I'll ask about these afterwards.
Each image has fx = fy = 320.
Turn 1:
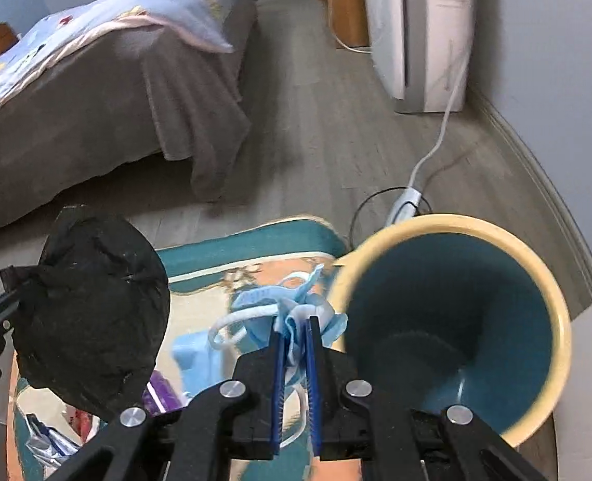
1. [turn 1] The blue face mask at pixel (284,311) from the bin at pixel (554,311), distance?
about 30 centimeters
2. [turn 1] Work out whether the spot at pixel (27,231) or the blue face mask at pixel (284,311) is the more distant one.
the spot at pixel (27,231)
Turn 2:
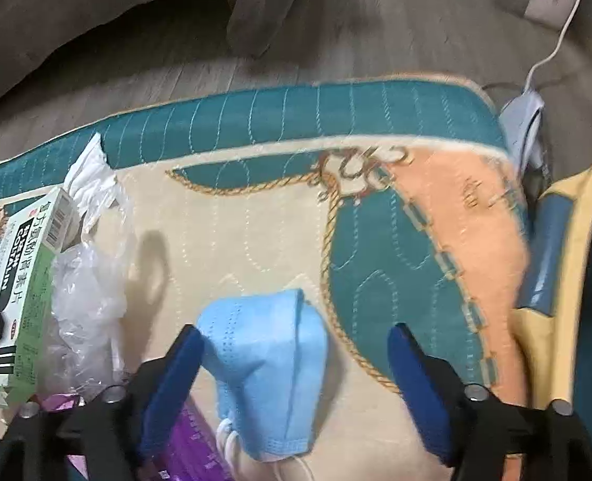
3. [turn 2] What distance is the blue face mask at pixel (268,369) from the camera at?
about 12 centimeters
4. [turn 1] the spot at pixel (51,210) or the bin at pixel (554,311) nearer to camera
the bin at pixel (554,311)
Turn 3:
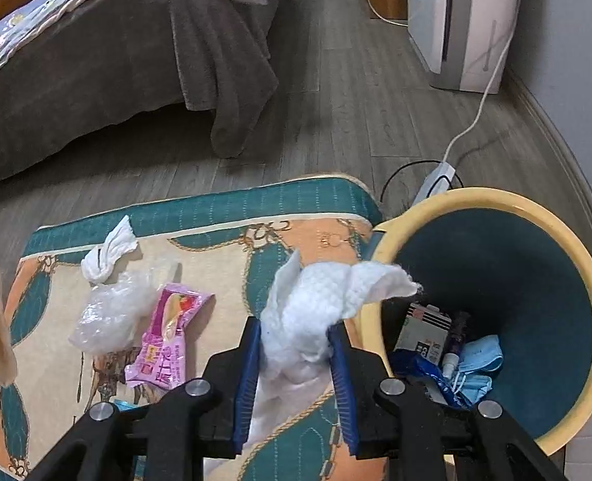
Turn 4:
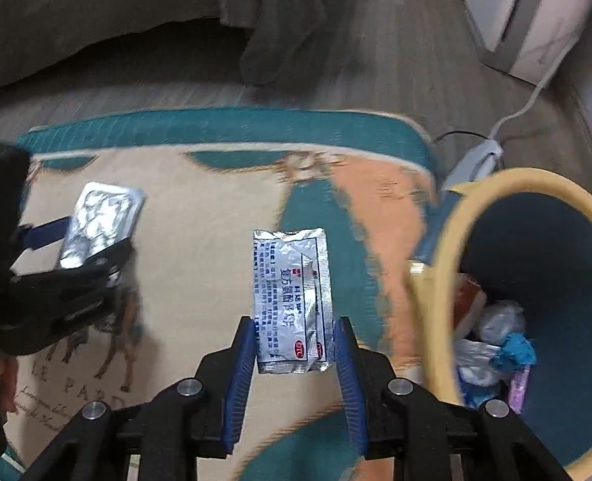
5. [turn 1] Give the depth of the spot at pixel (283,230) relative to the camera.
about 39 centimeters
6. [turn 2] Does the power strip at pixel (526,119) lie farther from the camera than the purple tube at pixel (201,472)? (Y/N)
Y
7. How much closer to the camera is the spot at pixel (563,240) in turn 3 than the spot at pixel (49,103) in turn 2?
38 centimeters
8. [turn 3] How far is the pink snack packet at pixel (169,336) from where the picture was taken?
about 27 centimeters
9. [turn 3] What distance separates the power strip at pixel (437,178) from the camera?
about 54 centimeters
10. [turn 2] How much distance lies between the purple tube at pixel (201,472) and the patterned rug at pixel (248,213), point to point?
about 13 centimeters
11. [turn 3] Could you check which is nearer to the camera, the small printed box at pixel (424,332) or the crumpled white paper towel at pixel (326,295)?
the crumpled white paper towel
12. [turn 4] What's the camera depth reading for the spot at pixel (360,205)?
about 23 centimeters
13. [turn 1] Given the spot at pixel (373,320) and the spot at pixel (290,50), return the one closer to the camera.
the spot at pixel (373,320)
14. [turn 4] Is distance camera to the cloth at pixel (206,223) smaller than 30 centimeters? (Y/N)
Y
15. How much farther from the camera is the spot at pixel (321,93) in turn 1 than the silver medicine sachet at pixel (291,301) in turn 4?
94 centimeters
